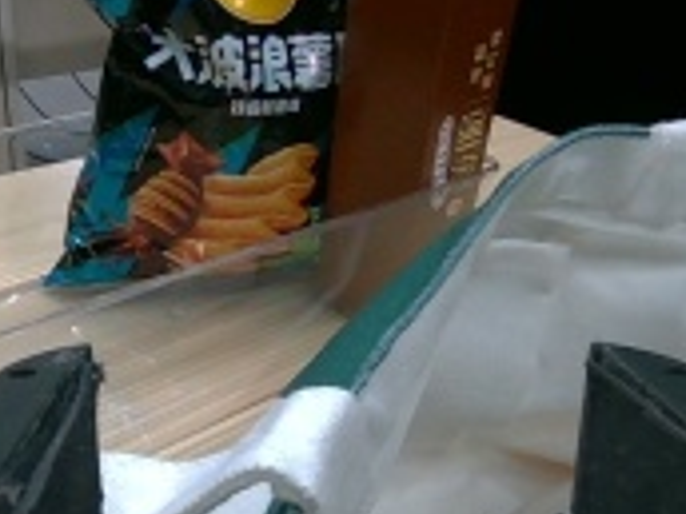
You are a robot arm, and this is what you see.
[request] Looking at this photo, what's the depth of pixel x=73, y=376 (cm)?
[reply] 9.2
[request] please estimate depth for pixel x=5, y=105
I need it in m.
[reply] 1.648
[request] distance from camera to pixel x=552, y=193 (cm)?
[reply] 23.7
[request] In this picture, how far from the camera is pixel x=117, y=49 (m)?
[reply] 0.360
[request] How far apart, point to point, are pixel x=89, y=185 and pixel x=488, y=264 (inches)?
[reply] 8.2
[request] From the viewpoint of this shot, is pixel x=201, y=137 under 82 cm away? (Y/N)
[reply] Y
